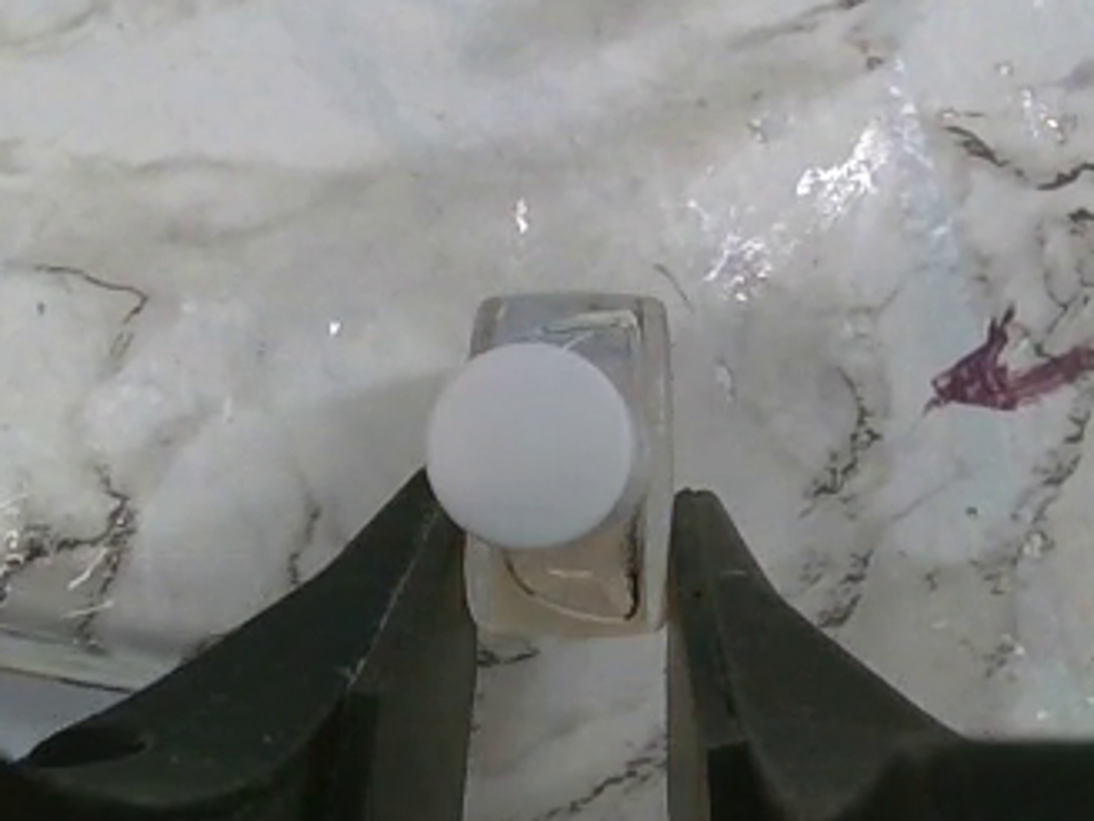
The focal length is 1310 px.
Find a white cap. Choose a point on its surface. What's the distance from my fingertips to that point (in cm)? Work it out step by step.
Where the fingertips would meet: at (563, 521), depth ≈ 14.9 cm
White cap: at (531, 448), depth ≈ 9.5 cm
Ahead = object depth - fingertip depth = 9.5 - 14.9 = -5.4 cm
Right of the fingertips ≈ 0.0 cm
Down from the fingertips ≈ -1.2 cm
Total distance = √(ahead² + right² + down²) = √((-5.4)² + 0.0² + (-1.2)²) = 5.5 cm
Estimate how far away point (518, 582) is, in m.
0.12
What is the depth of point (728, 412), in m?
0.19
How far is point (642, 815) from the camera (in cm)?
18.0
